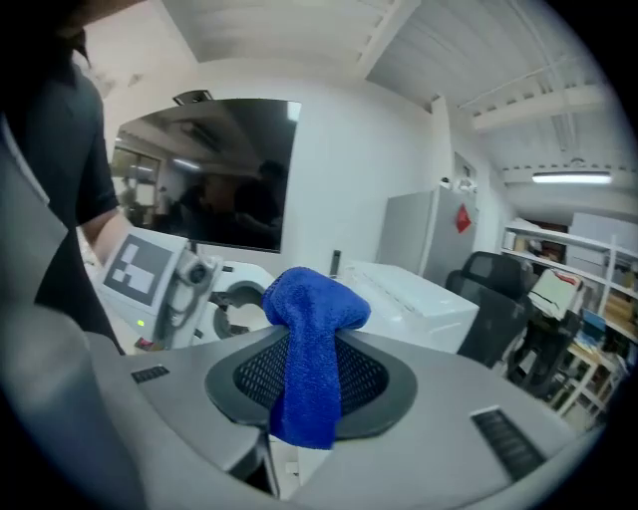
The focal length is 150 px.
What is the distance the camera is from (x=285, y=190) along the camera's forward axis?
23.78 inches

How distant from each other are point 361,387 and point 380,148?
5.073 feet

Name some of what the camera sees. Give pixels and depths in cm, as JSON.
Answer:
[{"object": "blue cloth", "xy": [314, 298], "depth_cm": 10.8}]

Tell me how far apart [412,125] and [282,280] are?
1935 mm

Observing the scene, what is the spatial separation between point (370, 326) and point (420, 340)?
0.573ft

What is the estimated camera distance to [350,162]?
1.114 m

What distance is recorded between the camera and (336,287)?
0.117 meters

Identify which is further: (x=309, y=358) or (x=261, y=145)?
(x=261, y=145)

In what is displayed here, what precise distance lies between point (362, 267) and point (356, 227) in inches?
27.46

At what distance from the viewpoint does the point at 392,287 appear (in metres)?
0.409

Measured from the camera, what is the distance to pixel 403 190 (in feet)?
4.012

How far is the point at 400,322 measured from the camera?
0.329 metres

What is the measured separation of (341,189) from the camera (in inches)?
45.30

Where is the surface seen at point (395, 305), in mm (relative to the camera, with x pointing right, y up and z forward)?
(212, -141, 366)

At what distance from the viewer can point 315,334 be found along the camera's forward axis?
94mm

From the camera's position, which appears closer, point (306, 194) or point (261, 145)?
point (261, 145)

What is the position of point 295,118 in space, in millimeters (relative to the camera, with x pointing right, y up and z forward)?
(-92, 600, 534)
